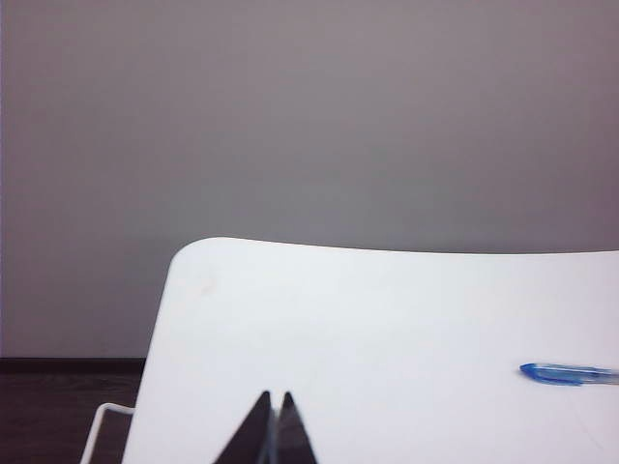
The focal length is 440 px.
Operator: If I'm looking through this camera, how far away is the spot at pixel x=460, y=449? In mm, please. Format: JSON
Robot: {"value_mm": 307}
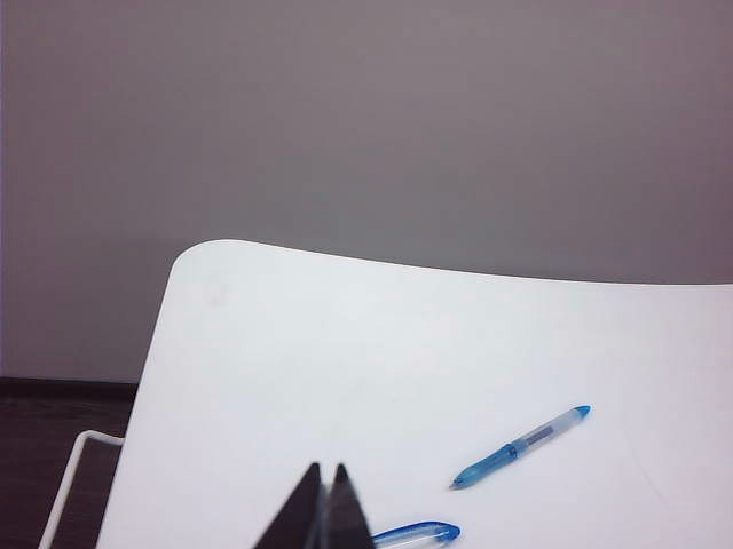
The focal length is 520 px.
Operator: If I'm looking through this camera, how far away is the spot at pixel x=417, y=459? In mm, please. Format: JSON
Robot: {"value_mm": 324}
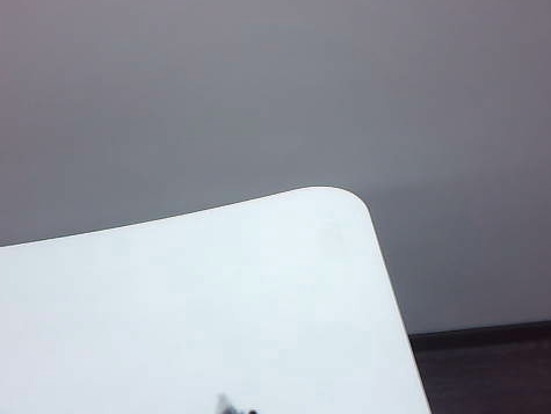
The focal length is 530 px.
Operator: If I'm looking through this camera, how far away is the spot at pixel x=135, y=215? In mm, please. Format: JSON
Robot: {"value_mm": 875}
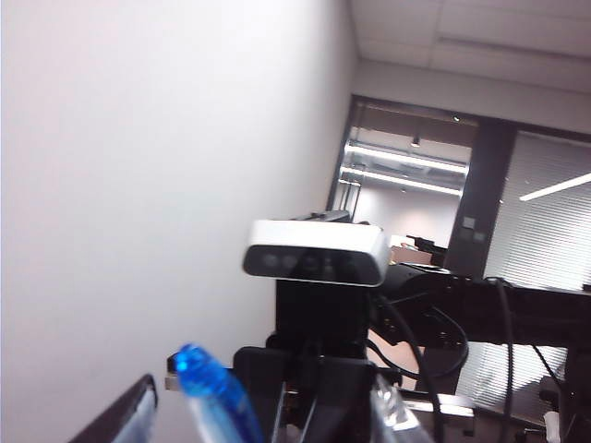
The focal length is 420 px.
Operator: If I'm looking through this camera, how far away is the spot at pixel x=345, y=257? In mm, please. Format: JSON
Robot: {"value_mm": 208}
